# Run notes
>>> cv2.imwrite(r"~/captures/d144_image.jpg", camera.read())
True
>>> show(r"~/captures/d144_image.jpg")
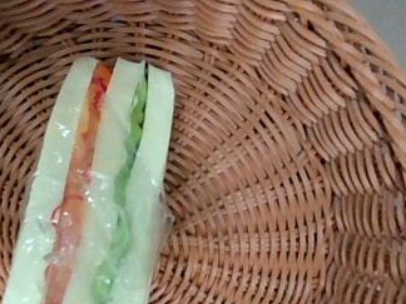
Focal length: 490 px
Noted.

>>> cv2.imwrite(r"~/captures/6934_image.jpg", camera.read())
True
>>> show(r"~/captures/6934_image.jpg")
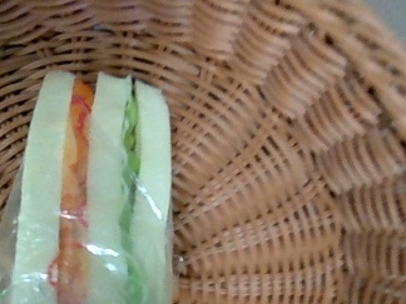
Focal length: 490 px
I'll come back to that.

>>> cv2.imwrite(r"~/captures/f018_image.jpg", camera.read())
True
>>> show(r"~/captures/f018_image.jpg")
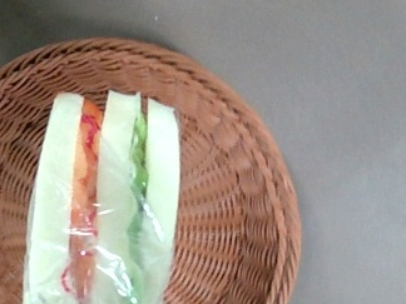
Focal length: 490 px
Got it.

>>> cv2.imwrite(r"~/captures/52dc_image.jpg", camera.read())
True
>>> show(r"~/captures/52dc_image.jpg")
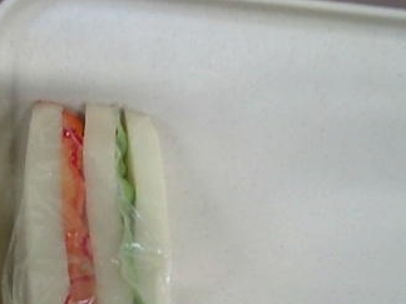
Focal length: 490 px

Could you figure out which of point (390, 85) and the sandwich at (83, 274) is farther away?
point (390, 85)

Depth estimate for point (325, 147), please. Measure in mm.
217 mm

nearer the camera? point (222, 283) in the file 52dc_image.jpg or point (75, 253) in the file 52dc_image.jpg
point (75, 253) in the file 52dc_image.jpg

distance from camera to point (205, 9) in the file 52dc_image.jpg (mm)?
198 mm

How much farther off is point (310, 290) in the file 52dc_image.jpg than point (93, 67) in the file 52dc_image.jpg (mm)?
34 mm

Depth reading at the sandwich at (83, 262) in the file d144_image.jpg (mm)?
174 mm

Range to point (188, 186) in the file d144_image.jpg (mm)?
245 mm

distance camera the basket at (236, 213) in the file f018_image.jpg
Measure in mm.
391 mm

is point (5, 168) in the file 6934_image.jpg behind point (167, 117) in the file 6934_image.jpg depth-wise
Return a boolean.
true

